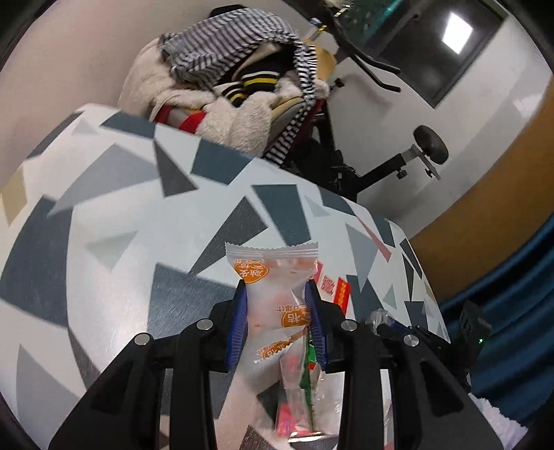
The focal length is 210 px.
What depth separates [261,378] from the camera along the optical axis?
0.172 meters

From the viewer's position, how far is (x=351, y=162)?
1172mm

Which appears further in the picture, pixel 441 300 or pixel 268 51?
pixel 441 300

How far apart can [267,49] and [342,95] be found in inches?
31.05

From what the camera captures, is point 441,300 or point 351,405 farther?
point 441,300

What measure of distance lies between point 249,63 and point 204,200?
47.7cm

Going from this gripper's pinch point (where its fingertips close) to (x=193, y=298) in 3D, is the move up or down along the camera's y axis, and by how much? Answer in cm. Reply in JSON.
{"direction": "down", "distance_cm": 3.3}

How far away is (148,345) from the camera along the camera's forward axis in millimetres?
60

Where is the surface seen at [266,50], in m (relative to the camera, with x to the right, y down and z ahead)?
(-0.026, -0.515, 0.447)

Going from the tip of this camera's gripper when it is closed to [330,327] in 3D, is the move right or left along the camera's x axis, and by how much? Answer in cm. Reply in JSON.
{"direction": "right", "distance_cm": 2.4}

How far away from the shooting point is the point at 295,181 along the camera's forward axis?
432 mm

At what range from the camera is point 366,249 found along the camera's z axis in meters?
0.416

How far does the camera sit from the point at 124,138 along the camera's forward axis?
0.830 feet

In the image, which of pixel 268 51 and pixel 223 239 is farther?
pixel 268 51

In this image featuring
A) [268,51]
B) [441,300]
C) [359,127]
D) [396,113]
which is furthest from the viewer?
[359,127]

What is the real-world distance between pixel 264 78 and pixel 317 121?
53.1cm

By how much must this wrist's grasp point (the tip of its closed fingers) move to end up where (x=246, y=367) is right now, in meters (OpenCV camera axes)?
(-0.028, 0.098, 0.043)

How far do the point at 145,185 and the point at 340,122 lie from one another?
120.2cm

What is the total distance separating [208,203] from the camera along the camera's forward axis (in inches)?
10.87

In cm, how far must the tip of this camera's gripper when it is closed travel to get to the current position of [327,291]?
14.7

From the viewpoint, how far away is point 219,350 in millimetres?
65

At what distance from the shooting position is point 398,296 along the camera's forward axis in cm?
37.6

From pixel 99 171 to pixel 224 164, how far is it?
0.678 ft

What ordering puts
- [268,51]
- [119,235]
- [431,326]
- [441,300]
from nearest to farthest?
1. [119,235]
2. [431,326]
3. [268,51]
4. [441,300]

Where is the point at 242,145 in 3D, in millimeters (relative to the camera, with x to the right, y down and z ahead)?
(-79, -202, 477)

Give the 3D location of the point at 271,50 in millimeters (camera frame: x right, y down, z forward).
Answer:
(-9, -518, 452)

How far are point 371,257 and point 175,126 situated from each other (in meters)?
0.599
